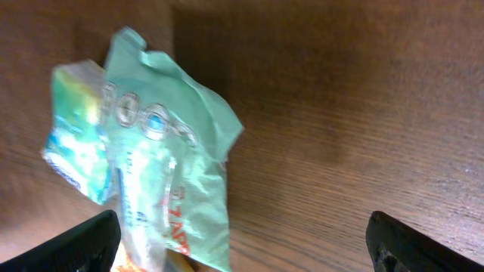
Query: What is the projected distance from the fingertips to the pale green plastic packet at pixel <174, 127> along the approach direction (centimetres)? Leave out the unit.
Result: 1.3
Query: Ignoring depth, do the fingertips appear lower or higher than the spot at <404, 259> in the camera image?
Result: higher
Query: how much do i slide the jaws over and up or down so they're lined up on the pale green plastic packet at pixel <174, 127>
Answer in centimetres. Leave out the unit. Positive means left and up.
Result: [2.4, 3.6]
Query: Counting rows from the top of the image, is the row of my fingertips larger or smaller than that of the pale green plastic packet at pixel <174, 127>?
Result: larger
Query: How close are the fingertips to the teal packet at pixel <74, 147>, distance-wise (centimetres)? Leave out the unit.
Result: 10.6
